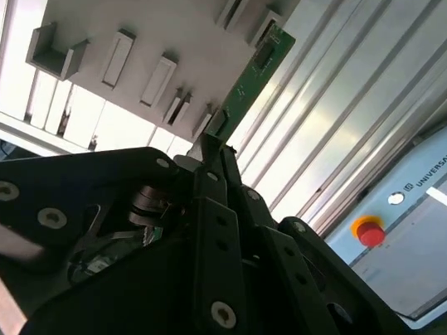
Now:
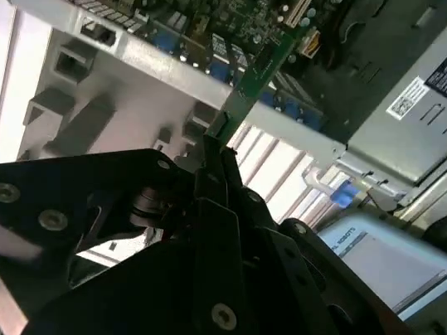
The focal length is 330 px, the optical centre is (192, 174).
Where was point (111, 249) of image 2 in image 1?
hidden
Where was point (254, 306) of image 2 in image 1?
on the gripper
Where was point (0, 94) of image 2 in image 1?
out of view
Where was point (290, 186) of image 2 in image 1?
[392, 76]
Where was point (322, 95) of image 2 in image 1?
out of view
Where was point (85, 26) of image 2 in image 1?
out of view
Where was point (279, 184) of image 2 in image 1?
[379, 73]
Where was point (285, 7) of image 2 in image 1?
out of view
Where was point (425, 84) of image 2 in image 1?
out of view
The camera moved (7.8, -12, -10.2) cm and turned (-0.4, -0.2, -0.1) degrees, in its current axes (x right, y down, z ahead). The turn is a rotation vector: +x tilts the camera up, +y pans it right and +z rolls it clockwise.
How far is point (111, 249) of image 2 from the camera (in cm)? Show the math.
Same point in image 1: hidden, so can't triangulate
Depth ≈ 51.7 cm
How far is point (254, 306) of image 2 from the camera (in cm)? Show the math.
Same point in image 1: it moves with the camera, so can't triangulate
Depth ≈ 8.3 cm
